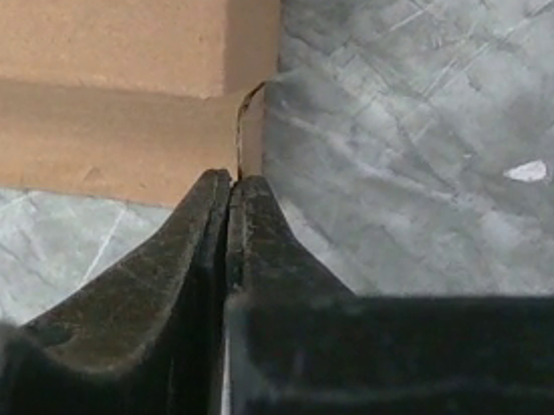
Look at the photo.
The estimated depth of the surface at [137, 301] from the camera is 3.6 inches.
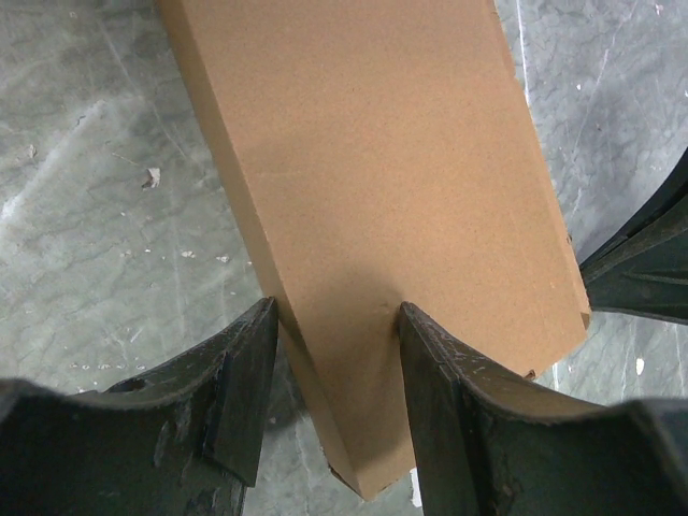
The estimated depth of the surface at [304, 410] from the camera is 6.5 inches.
